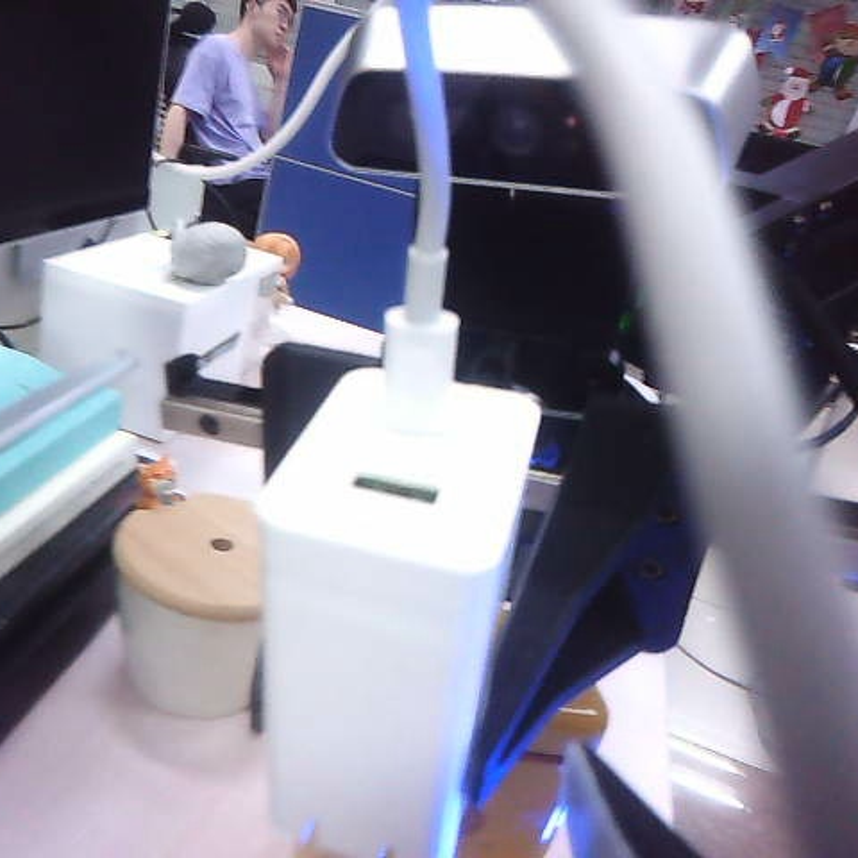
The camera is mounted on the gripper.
Query: How far is the white charger laterally from where the fingertips are?
Result: 1.8 cm to the right.
Query: What's the depth to the white charger?
Result: Around 10.2 cm.
Query: In the gripper frame, how far must I translate up or down so I'm aligned with the white charger?
Result: 0.8 cm up.
